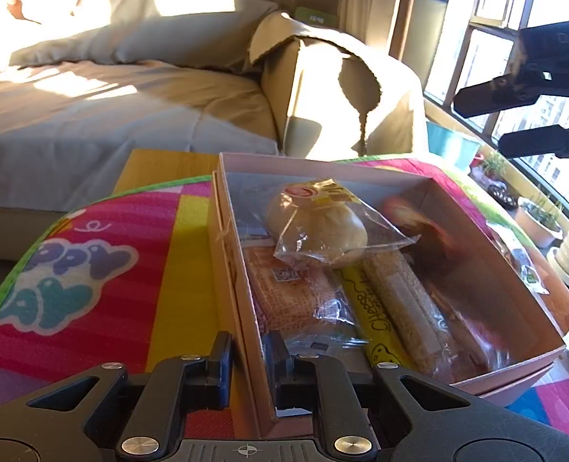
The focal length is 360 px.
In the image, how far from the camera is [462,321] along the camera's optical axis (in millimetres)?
219

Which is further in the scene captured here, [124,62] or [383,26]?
[124,62]

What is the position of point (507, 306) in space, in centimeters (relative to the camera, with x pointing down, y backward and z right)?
(4.8, -21.1, 15.5)

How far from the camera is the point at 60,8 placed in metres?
0.873

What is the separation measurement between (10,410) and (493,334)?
26.0 centimetres

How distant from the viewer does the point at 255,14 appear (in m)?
1.040

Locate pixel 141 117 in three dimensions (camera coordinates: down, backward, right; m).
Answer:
(-0.232, -0.662, -0.282)

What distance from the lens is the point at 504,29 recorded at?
7.178 ft

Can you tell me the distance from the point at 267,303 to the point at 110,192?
1.958ft

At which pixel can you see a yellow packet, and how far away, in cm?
[370, 316], 22.0 cm

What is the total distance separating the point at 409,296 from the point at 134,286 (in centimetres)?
17.7

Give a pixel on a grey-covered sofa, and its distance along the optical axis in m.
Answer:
(61, 95), 0.700 m

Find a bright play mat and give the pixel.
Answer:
(90, 283)

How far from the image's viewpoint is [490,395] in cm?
14.0

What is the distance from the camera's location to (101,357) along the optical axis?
0.172 meters

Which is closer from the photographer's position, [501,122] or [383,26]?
[383,26]

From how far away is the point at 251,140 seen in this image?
27.29 inches

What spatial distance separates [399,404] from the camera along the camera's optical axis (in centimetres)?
7.2

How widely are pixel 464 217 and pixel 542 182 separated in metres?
2.470

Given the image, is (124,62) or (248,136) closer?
(248,136)

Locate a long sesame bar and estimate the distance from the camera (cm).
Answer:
(404,307), 21.5 cm

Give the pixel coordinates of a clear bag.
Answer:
[318, 224]
